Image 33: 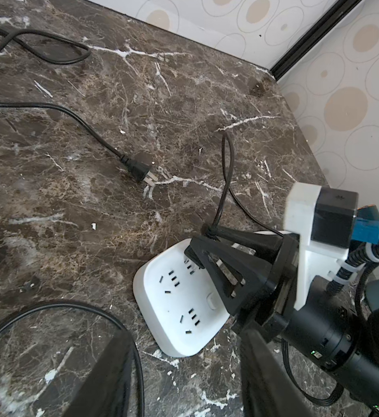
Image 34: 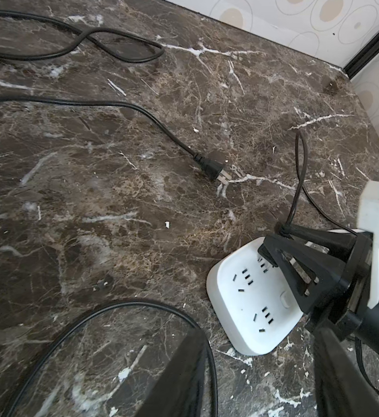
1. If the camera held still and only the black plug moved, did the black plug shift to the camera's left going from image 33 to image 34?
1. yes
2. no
2
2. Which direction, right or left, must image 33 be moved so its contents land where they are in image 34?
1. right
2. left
1
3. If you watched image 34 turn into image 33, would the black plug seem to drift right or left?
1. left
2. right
1
